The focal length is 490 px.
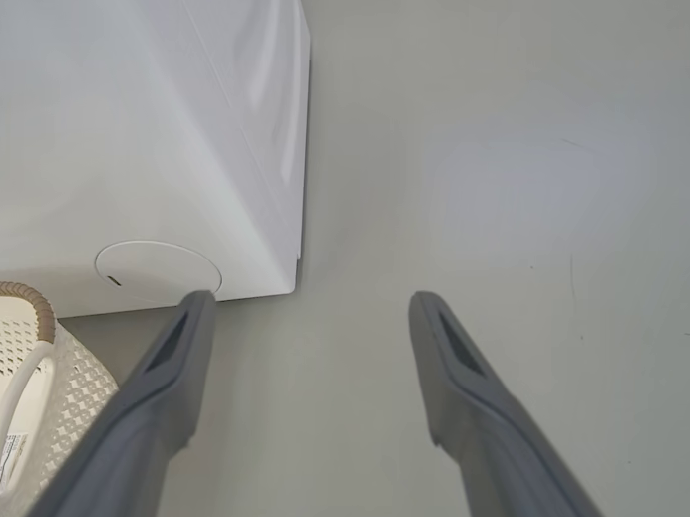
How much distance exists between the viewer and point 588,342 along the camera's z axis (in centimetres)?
37.2

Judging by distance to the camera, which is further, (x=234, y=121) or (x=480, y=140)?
(x=480, y=140)

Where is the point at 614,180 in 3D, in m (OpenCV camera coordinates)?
(0.232, -0.068, 0.441)

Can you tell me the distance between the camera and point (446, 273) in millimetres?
428

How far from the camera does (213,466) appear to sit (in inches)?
15.01

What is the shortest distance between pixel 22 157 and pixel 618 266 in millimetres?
430

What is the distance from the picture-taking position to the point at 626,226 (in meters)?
0.41

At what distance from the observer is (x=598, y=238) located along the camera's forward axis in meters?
0.41

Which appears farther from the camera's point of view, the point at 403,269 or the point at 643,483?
the point at 403,269

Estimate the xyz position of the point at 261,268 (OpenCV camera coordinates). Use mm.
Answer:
(-67, 8, 392)

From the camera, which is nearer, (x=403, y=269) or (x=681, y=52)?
(x=403, y=269)

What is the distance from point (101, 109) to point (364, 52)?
0.45 m

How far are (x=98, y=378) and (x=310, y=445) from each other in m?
0.18

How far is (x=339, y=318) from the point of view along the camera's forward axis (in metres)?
0.43

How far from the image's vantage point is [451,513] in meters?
0.33

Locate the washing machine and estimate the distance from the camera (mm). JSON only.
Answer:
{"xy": [58, 69], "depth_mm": 223}

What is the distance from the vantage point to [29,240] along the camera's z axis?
0.35m

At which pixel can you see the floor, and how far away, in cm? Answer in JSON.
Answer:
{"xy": [605, 166], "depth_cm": 44.9}

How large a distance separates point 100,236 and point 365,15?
498 mm
